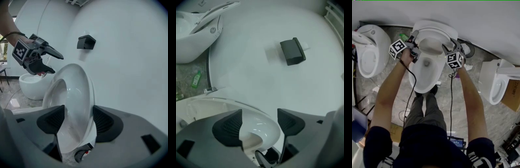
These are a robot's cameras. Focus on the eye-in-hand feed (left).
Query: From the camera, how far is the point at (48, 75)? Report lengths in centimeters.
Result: 62 cm
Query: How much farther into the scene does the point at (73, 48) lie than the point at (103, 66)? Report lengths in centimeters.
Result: 34 cm
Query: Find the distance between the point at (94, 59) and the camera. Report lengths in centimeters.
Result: 43 cm
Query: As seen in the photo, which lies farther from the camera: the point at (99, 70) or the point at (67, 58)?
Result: The point at (67, 58)
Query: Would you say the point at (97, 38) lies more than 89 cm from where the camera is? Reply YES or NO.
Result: NO
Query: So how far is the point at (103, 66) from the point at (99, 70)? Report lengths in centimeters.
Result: 4 cm
